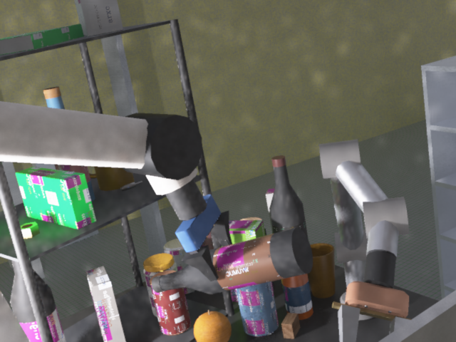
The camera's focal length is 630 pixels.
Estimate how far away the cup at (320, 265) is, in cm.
136.3
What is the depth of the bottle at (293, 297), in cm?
128.5
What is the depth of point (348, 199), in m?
1.11
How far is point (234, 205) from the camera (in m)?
4.26
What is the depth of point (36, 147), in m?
0.82
